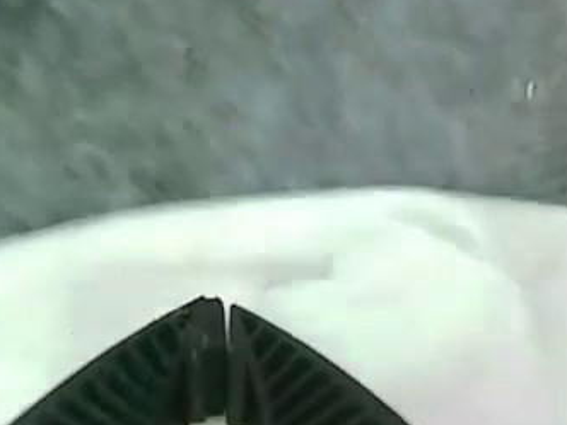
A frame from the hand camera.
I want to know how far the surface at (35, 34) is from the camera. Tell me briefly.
5.2 inches.
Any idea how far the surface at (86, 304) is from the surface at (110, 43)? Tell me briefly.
Roughly 1.8 inches in a straight line.
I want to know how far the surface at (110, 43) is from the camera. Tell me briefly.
Roughly 5.3 inches.
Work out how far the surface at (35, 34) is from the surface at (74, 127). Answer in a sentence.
They're about 0.7 inches apart.
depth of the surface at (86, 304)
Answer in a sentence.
It's about 5.4 inches away.
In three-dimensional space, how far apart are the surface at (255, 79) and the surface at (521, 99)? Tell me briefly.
2.0 inches
